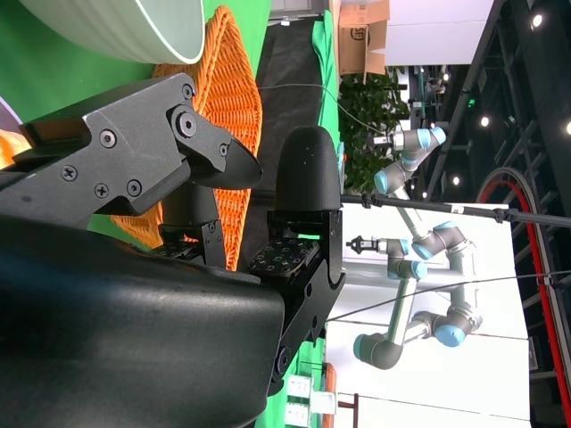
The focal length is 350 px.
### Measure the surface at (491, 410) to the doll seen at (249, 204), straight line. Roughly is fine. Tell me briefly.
I can't tell, because I don't see any doll.

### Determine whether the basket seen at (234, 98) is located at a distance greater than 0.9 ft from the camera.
Yes

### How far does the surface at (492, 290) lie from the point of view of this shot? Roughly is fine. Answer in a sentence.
The camera's distance to the surface at (492, 290) comes out to 6 ft.

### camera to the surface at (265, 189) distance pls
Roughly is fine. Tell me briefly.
The surface at (265, 189) is at a depth of 3 ft.

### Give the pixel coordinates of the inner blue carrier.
I'd need a view that shows the inner blue carrier, and this one doesn't.

